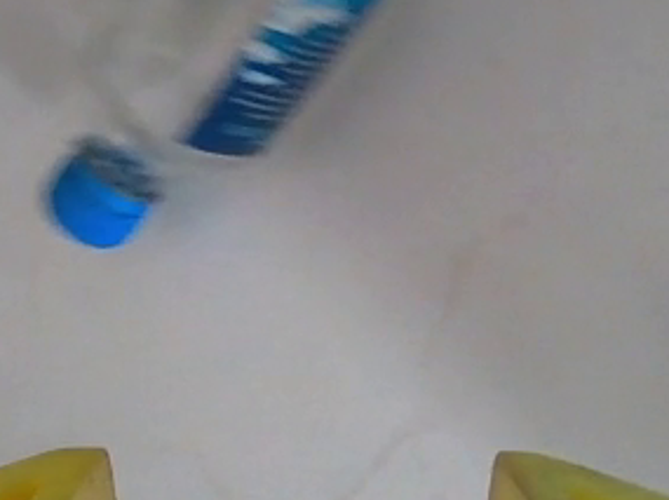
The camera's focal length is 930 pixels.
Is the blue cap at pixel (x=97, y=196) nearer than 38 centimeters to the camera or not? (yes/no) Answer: yes
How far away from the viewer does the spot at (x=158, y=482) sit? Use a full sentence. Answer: The depth of the spot at (x=158, y=482) is 30.4 centimeters.
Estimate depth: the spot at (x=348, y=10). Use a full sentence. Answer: Seen from the camera, the spot at (x=348, y=10) lies at a depth of 23.5 centimeters.
